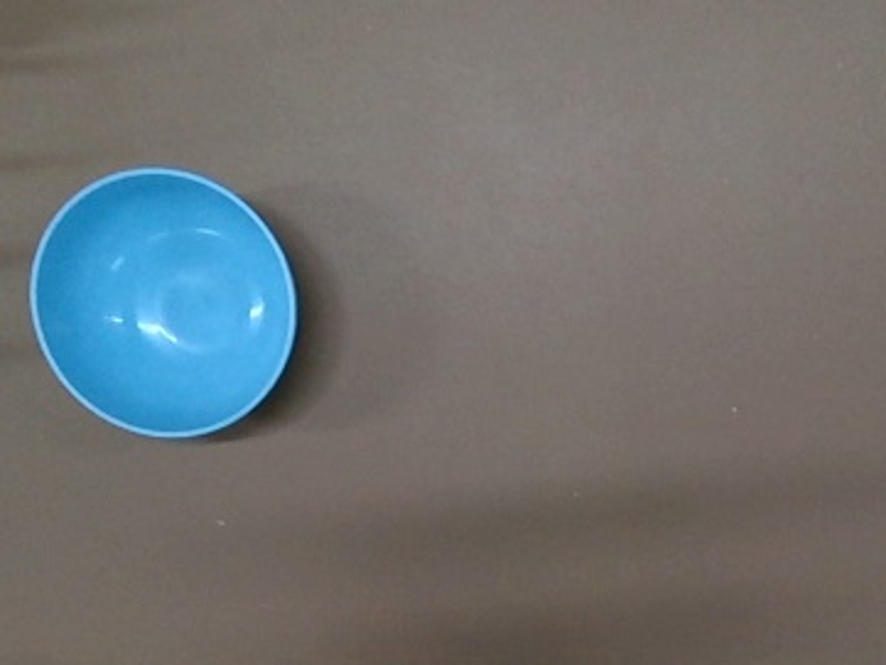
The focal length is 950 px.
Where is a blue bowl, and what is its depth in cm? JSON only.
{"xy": [165, 312], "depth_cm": 51.8}
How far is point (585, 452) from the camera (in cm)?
54.1
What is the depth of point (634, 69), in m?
0.505
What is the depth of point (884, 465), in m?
0.542
